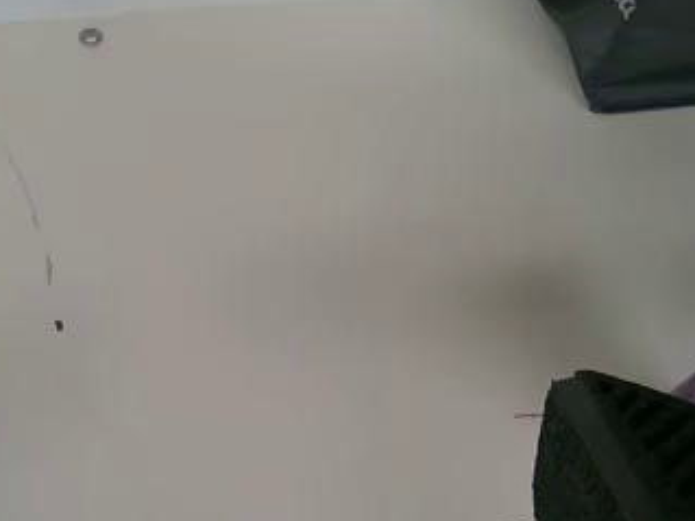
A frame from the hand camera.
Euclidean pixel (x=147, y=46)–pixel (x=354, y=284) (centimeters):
21
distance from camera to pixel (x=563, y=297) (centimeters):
50
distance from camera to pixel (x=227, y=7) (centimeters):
57
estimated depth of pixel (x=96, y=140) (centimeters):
50
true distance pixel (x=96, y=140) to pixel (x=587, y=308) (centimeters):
30
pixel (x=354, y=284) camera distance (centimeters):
48
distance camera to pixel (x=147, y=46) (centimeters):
54
